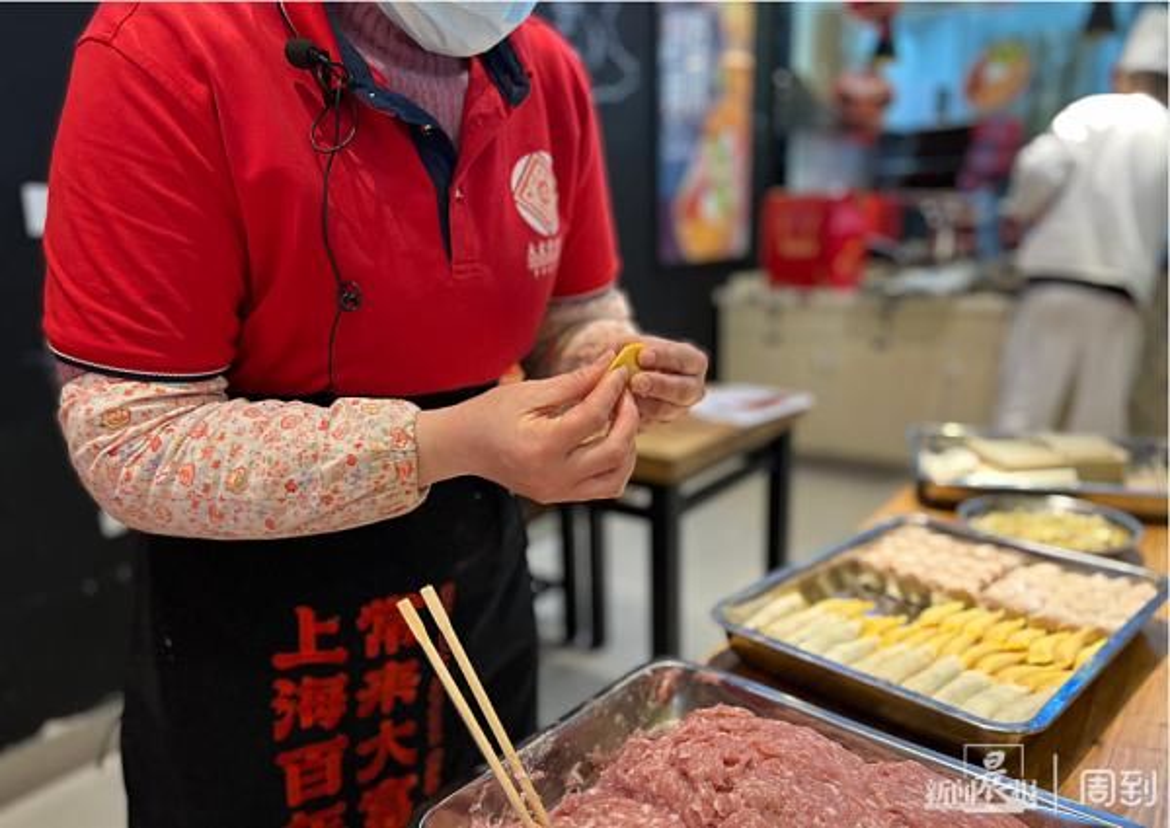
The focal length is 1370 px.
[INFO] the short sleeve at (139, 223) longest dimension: 9.5 inches
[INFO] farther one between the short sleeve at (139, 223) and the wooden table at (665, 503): the wooden table
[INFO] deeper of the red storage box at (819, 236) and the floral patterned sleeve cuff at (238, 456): the red storage box
